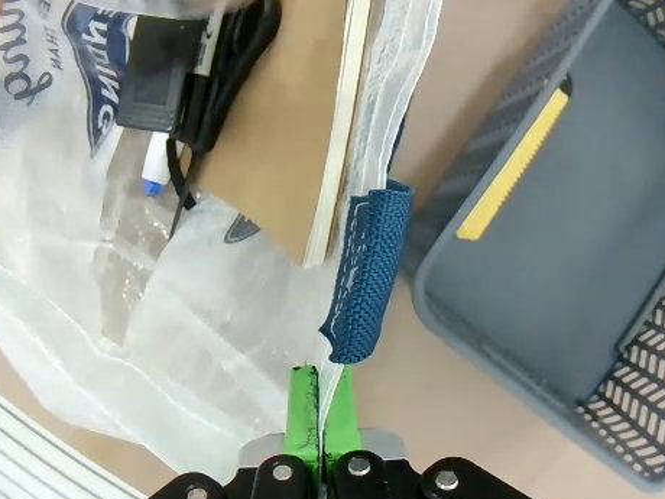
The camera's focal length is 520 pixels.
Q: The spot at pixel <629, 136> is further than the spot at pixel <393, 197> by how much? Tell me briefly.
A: About 24.0 centimetres further away.
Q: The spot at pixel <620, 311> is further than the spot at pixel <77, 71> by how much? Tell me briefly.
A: About 8.7 centimetres further away.
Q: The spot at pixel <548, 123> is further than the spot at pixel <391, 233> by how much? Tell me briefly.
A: About 22.4 centimetres further away.
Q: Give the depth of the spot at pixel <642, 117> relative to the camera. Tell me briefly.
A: Somewhere near 36.2 centimetres.
